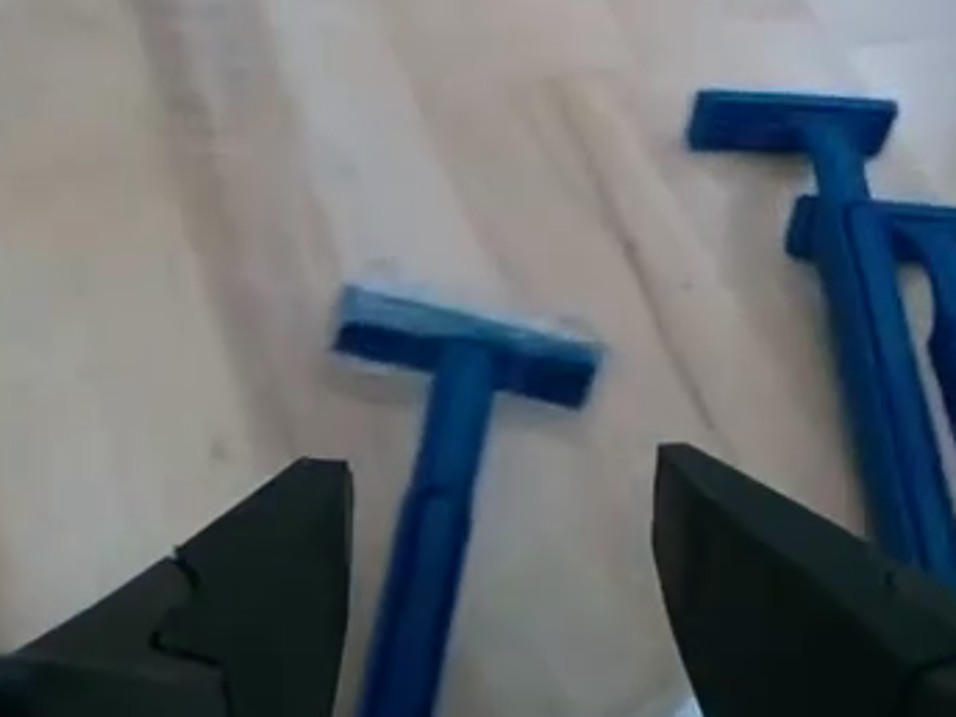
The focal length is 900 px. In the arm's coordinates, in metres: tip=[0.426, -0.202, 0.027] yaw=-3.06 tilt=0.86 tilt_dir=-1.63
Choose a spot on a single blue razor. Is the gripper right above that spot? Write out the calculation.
Single blue razor: at (451, 409)
Going straight down, the gripper lands at: (468, 515)
Gap right in the image ≈ -0.002 m
Gap up in the image ≈ 0.016 m
Image right, in the arm's axes = (cos(yaw), sin(yaw)) = (cos(-3.06), sin(-3.06)) = (-0.997, -0.082)
Image up, in the arm's axes = (-sin(yaw), cos(yaw)) = (0.082, -0.997)
Move = gap right · image right + gap up · image up = -0.002 · (-0.997, -0.082) + 0.016 · (0.082, -0.997) = (0.003, -0.016) m
Target = tip + move = (0.426, -0.202) + (0.003, -0.016) = (0.429, -0.218) m
Length of the move = √(0.003² + (-0.016)²) = 0.016 m
Lined up (within 0.02 m)? 0.016 < 0.02, so yes
